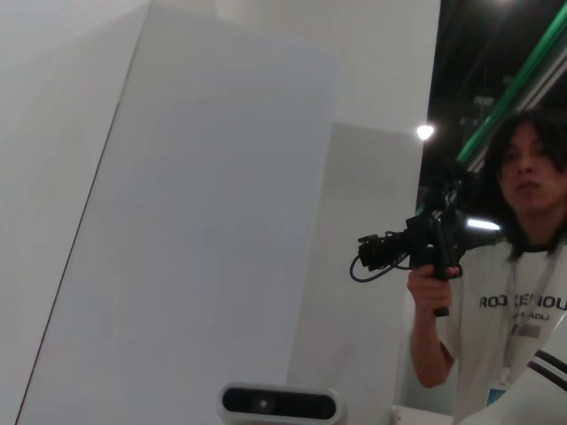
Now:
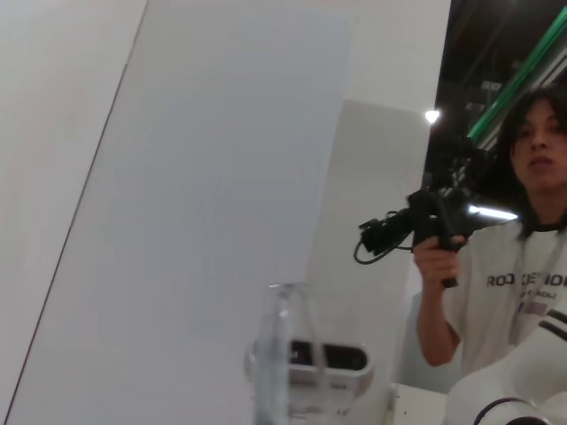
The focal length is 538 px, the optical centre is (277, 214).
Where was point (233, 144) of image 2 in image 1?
[224, 178]
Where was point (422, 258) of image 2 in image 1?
[416, 285]
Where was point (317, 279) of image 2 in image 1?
[315, 301]
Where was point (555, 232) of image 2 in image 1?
[546, 253]
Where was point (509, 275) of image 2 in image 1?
[502, 297]
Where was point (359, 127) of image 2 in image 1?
[351, 149]
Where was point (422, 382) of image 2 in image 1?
[422, 402]
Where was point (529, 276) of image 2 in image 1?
[521, 298]
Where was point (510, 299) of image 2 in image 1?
[503, 321]
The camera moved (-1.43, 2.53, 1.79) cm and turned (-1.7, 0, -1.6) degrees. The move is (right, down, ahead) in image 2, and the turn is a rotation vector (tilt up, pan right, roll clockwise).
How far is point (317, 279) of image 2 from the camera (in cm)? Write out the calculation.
In image 1: (315, 301)
Lens distortion: small
Without the rotation = (315, 301) rotated by (1.7, 0, 1.6) degrees = (313, 286)
Parallax in y = 286 - 279 = 7 px, too small to triangulate
Estimated depth ≈ 179.1 cm
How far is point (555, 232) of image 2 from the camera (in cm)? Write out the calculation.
In image 1: (546, 253)
Lens distortion: small
Without the rotation = (546, 253) rotated by (1.7, 0, 1.6) degrees = (545, 244)
Parallax in y = 244 - 232 = 12 px
Pixels from centre = 244 - 214 = 30 px
Depth = (focal length · move down - pixels from centre · move ahead) / parallax = (538 · 2.53 - 30 · 1.79) / 12 = (1361.14 - 53.7) / 12 = 1307.44 / 12 = 109.0 cm
